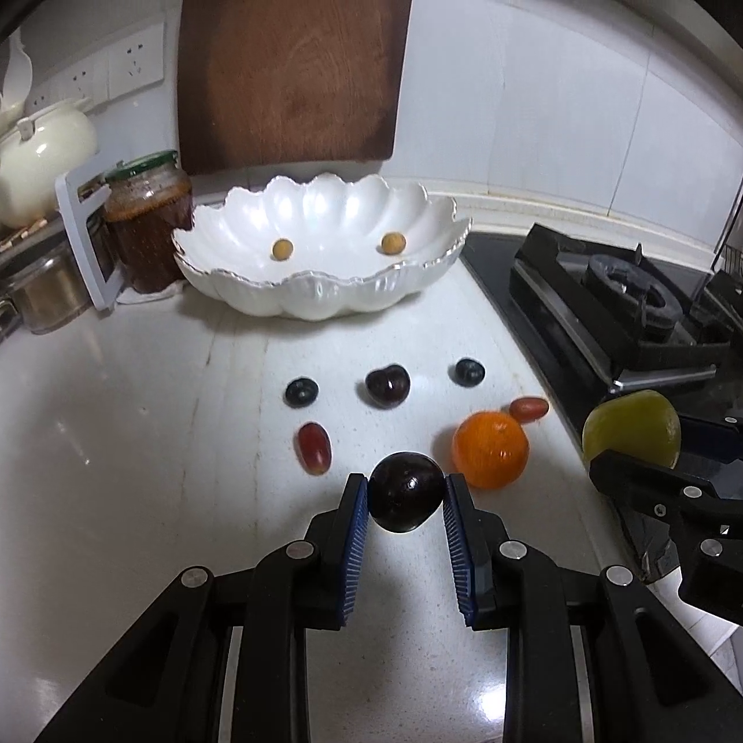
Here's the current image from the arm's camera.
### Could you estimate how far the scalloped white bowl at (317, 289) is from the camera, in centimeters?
Maybe 21.8 cm.

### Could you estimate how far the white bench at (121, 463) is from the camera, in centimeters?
Maybe 18.0 cm.

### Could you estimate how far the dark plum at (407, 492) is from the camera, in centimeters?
Maybe 11.2 cm.

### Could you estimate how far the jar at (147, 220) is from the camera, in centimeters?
Maybe 24.5 cm.

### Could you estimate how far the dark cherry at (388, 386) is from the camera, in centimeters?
Maybe 22.2 cm.

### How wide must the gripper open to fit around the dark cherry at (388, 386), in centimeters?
Somewhere near 2.8 cm.

